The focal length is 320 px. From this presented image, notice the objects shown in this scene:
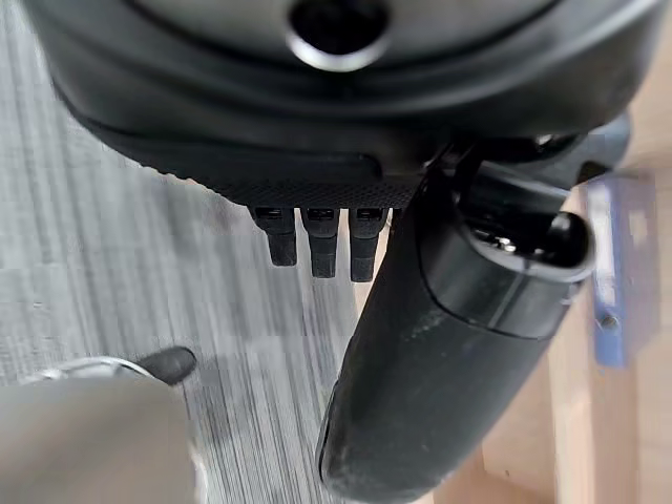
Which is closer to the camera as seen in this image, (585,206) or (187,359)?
(585,206)

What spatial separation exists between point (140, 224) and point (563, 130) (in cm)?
62.8

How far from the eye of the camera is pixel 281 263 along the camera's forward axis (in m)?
0.198

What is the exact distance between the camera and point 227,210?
2.034 feet

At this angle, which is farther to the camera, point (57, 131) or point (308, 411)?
point (308, 411)

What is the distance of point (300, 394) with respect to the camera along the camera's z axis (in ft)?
2.316

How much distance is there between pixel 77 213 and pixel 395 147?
62.1 centimetres

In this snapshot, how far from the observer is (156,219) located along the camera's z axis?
55.4 centimetres

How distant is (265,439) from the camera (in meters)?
0.658

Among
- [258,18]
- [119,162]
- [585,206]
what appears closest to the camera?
[258,18]

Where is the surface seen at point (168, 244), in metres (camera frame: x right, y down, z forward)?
(-0.321, -0.035, 0.563)

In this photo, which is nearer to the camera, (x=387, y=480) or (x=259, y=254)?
(x=387, y=480)

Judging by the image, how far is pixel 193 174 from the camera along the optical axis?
6.3cm

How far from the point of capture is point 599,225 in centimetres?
41.7

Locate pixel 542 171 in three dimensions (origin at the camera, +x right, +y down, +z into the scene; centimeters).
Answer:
(3.0, -1.5, 5.1)

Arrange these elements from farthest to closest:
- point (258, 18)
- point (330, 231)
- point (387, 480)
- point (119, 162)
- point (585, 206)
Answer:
point (119, 162) → point (585, 206) → point (330, 231) → point (387, 480) → point (258, 18)

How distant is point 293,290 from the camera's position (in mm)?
697

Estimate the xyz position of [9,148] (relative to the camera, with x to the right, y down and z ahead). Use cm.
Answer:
(-49.0, -16.6, 45.0)

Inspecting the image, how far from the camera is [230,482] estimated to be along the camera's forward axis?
0.617 m

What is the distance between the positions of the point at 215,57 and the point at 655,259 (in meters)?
0.714

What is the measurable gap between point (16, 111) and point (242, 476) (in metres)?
0.718

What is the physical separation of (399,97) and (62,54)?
0.046 m

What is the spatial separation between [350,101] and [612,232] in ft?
1.653
